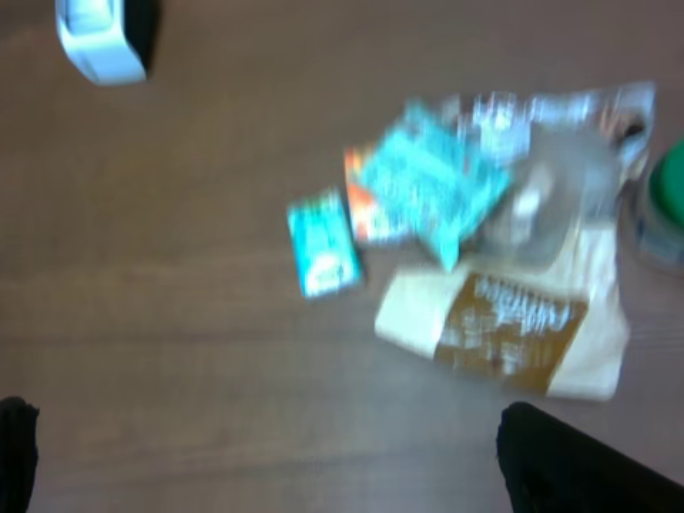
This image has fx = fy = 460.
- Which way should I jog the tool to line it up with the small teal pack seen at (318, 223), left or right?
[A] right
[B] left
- [A] right
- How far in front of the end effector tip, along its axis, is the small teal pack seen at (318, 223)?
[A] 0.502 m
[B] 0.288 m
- [B] 0.288 m
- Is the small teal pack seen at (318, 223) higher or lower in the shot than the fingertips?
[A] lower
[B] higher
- [B] higher
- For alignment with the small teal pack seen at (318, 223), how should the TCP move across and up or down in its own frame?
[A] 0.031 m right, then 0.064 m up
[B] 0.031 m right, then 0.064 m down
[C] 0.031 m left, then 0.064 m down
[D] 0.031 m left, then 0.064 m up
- [B] 0.031 m right, then 0.064 m down
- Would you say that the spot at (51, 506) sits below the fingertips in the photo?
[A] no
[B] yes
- [B] yes
